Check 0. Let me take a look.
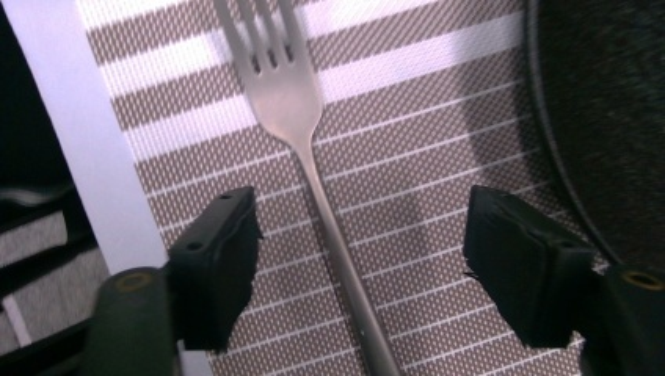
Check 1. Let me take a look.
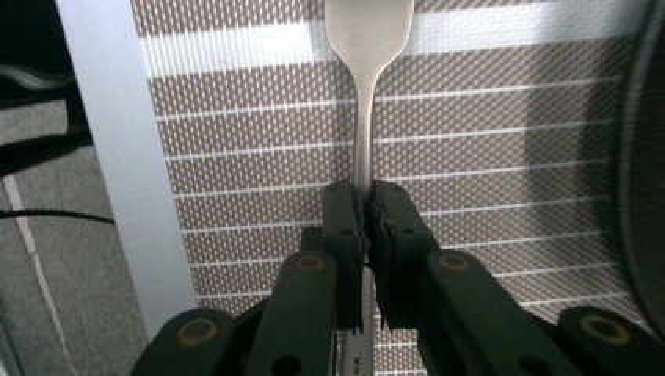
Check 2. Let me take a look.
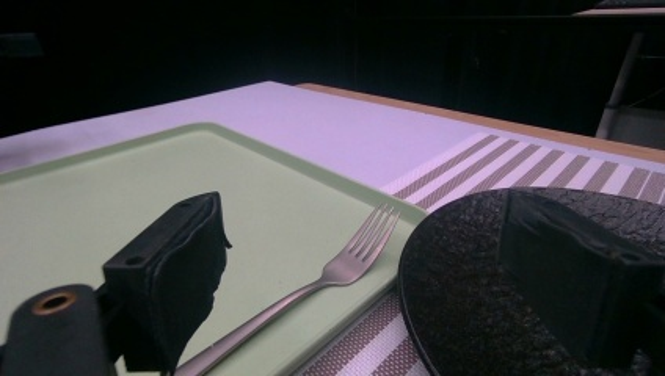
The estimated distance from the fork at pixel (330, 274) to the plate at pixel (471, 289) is 8.0 cm.
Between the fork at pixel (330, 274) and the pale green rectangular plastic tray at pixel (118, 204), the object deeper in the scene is the pale green rectangular plastic tray.
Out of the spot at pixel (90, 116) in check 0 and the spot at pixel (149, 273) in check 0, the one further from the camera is the spot at pixel (90, 116) in check 0.
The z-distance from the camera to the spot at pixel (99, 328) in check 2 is 5.1 cm.
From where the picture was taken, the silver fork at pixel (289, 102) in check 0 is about 11.6 cm away.
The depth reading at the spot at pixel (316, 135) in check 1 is 10.8 cm.
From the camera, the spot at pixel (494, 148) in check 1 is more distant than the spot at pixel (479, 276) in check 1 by 4.6 cm.
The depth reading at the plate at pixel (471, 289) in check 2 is 17.8 cm.
